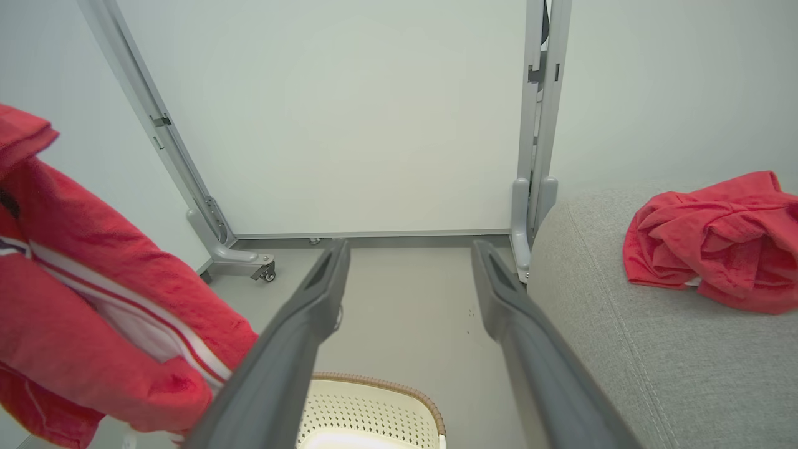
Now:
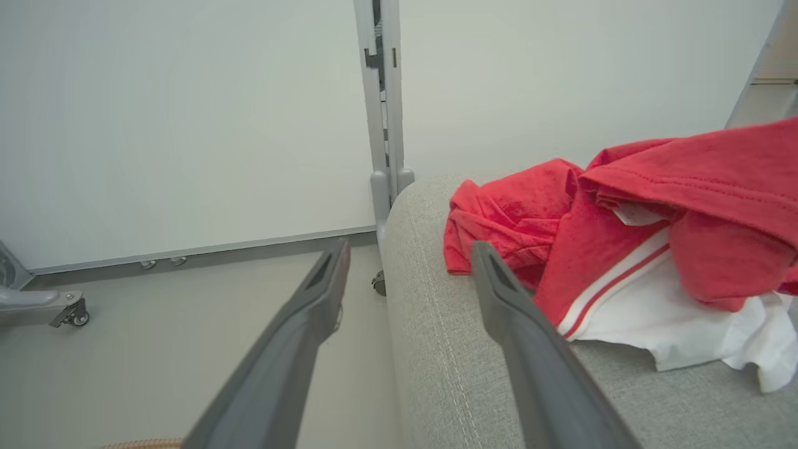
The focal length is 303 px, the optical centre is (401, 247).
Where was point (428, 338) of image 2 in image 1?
[607, 335]
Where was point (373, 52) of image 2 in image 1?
[536, 68]
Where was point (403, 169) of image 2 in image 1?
[547, 178]
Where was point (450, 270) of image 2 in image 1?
[631, 280]
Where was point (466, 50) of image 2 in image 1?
[635, 61]
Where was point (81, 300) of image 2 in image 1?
[272, 262]
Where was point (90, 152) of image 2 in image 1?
[291, 153]
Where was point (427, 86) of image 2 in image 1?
[587, 98]
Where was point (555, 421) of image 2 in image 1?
on the gripper
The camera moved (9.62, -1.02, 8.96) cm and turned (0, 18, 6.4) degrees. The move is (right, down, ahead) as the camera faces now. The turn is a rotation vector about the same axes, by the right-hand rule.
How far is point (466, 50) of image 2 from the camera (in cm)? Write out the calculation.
Match in image 1: (635, 61)
Lens distortion: too large to triangulate
Depth by eye ≈ 65.2 cm
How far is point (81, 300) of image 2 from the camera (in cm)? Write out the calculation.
Match in image 1: (272, 262)
Lens distortion: too large to triangulate
Depth by eye ≈ 71.5 cm
